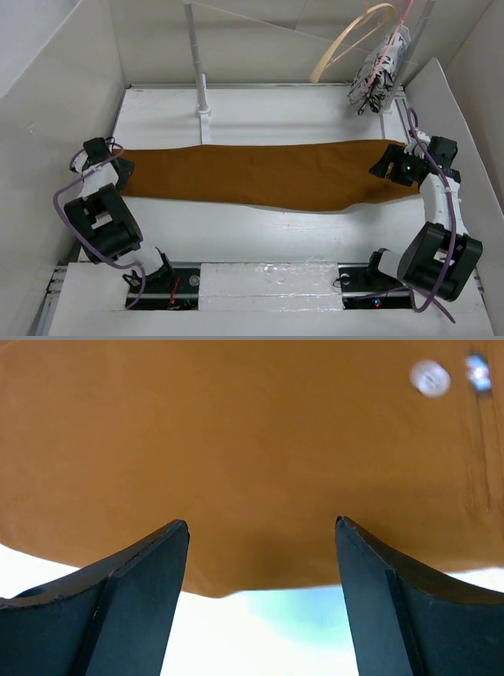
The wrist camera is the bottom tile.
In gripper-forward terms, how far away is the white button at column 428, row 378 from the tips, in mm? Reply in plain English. Along where the gripper points, the separation between its tips and the white button at column 428, row 378 is 75 millimeters.
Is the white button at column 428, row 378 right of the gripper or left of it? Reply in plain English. The white button at column 428, row 378 lies to the gripper's right.
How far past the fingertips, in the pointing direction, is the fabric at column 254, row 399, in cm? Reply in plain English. The approach-axis offset between the TCP and the fabric at column 254, row 399 is 10.3 centimeters.
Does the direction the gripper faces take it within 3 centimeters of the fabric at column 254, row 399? Yep
